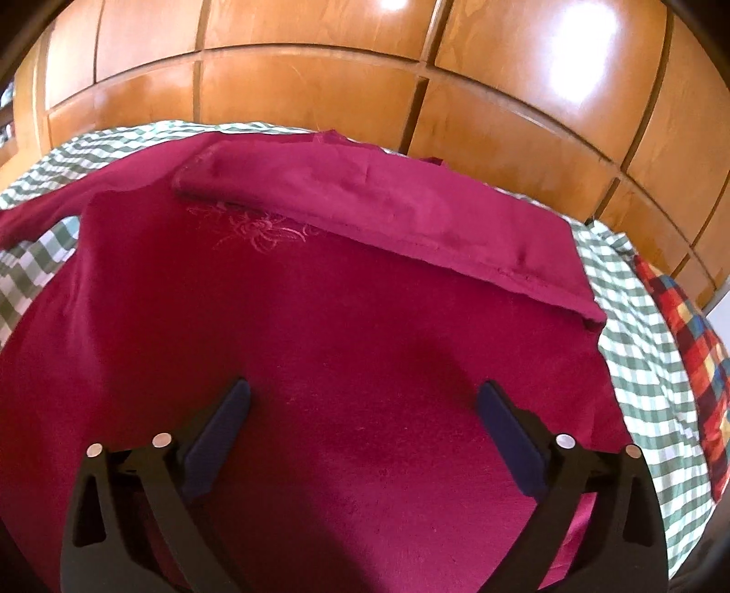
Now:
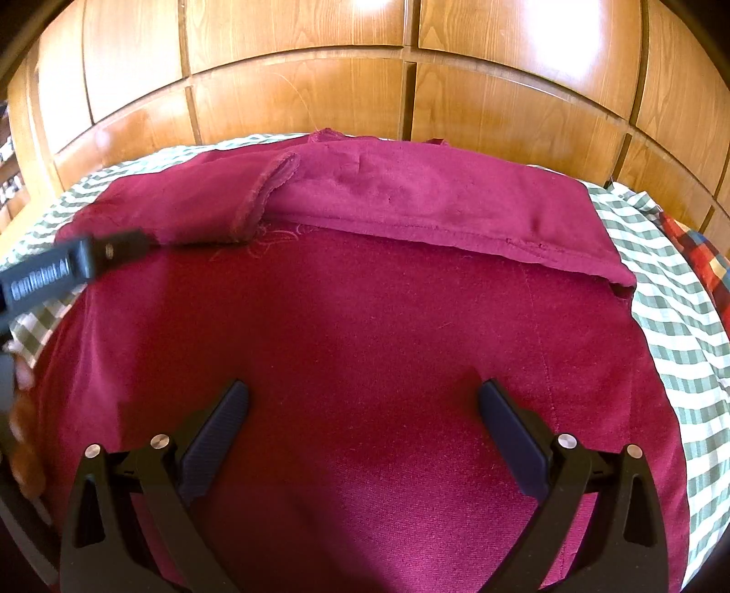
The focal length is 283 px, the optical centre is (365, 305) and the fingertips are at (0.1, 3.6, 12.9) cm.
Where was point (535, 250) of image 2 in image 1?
[522, 282]
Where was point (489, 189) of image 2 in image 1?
[484, 219]
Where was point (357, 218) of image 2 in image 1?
[365, 228]
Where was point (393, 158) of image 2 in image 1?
[400, 175]
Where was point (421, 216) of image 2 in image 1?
[423, 236]
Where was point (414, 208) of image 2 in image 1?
[417, 227]
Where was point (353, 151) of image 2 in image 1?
[362, 161]
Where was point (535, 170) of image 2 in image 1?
[526, 205]
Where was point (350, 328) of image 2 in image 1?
[354, 332]
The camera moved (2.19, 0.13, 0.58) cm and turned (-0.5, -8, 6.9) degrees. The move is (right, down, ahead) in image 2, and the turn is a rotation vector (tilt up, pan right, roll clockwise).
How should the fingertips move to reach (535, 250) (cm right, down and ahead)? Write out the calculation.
Match in image 1: (522, 282)
Lens distortion: too large to triangulate
Estimated depth ≈ 14.3 cm
Right of the camera ≈ 10.0 cm
Down from the camera ≈ -3.2 cm
Offset = (right, down, depth) - fingertips = (10.0, -3.2, 14.3) - (0.1, 3.6, 12.9) = (9.9, -6.8, 1.4) cm
Between the fingers? no
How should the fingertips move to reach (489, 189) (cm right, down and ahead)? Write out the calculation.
Match in image 1: (484, 219)
Lens distortion: too large to triangulate
Estimated depth ≈ 19.0 cm
Right of the camera ≈ 9.6 cm
Down from the camera ≈ -9.0 cm
Offset = (right, down, depth) - fingertips = (9.6, -9.0, 19.0) - (0.1, 3.6, 12.9) = (9.5, -12.6, 6.1) cm
Between the fingers? no
